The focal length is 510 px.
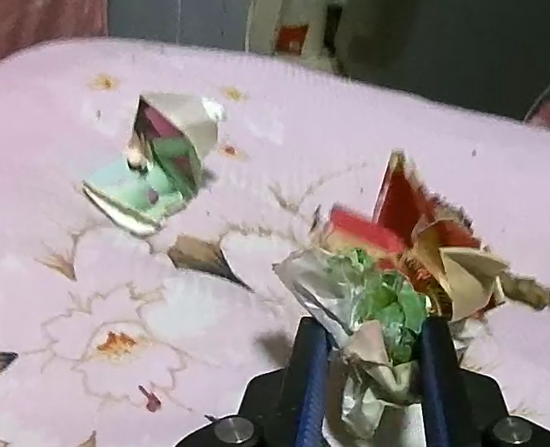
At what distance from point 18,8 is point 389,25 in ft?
3.323

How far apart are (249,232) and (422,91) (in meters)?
1.076

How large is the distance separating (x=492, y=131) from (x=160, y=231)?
0.233m

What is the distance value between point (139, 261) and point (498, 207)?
0.570 feet

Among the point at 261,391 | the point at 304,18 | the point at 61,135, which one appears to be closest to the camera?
the point at 261,391

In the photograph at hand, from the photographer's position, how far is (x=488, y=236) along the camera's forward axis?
21.9cm

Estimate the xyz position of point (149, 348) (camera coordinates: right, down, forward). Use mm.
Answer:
(-36, 35, 137)

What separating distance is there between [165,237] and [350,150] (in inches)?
4.56

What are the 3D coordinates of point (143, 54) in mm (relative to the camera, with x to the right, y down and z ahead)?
(-75, -91, 265)

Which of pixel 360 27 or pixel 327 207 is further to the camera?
pixel 360 27

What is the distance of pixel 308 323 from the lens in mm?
116

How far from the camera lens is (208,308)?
0.502 feet

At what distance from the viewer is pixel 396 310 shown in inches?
4.49

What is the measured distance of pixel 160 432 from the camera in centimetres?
11.8

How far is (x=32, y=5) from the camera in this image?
13.79 inches

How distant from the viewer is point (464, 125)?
306mm

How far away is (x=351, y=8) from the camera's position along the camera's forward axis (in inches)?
55.99

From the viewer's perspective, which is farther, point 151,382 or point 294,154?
point 294,154

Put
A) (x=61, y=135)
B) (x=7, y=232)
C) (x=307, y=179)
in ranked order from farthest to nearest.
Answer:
(x=307, y=179)
(x=61, y=135)
(x=7, y=232)

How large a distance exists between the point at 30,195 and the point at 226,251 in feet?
0.249

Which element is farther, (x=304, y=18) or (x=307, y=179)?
(x=304, y=18)

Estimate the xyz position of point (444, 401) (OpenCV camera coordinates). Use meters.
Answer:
(0.029, 0.032, 0.083)

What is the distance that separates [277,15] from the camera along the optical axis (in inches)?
26.40
